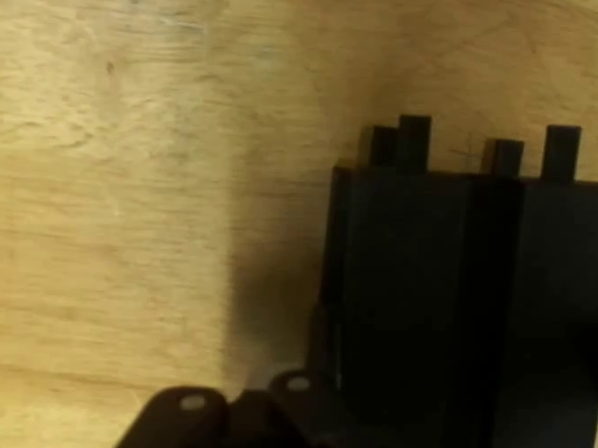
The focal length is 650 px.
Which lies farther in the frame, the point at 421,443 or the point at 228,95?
the point at 228,95

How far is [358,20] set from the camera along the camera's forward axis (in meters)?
0.176

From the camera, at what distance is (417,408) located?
0.157 meters

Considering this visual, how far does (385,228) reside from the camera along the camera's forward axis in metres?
0.150

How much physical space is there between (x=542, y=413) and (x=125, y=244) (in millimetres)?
122

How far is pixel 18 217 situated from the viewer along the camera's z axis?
0.616ft

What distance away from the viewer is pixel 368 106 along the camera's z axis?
182 millimetres

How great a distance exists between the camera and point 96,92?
0.591ft

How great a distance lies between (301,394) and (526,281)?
6.5cm

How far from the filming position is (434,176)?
0.148 metres

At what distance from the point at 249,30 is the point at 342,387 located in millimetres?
96

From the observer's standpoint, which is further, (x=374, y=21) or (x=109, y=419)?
(x=109, y=419)

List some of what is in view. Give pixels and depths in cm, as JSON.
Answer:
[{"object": "top block", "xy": [466, 308], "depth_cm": 15.9}]

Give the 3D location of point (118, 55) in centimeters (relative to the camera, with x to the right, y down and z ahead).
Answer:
(-4.7, -4.4, 17.8)

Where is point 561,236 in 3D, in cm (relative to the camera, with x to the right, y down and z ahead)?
(6.2, 0.3, 14.9)

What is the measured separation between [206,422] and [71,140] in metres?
0.104

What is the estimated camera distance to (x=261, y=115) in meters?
0.182

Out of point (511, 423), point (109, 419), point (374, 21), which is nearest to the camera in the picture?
point (511, 423)
